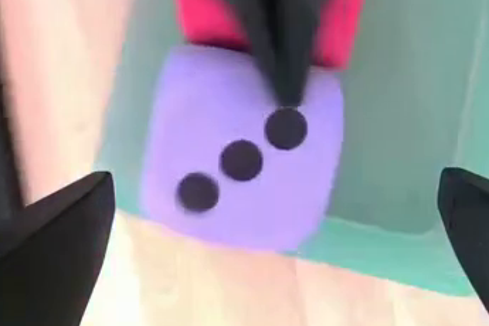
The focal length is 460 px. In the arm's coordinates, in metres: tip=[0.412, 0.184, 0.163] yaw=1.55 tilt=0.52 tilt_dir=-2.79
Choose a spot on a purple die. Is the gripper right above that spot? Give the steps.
Purple die: pixel (244, 155)
Going straight down, the gripper lands at: (298, 178)
Error right in the image ~ -0.021 m
Error up in the image ~ 0.010 m
Image right, in the arm's axes = (cos(yaw), sin(yaw)) = (cos(1.55), sin(1.55)) = (0.021, 1.000)
Image up, in the arm's axes = (-sin(yaw), cos(yaw)) = (-1.000, 0.021)
Move = error right * image right + error up * image up = -0.021 * (0.021, 1.000) + 0.010 * (-1.000, 0.021) = (-0.010, -0.021) m
Goal = tip + move = (0.412, 0.184) + (-0.010, -0.021) = (0.402, 0.163) m
Length of the move = sqrt((-0.010)**2 + (-0.021)**2) = 0.023 m
Lined up (within 0.02 m)? 0.023 >= 0.02, so no
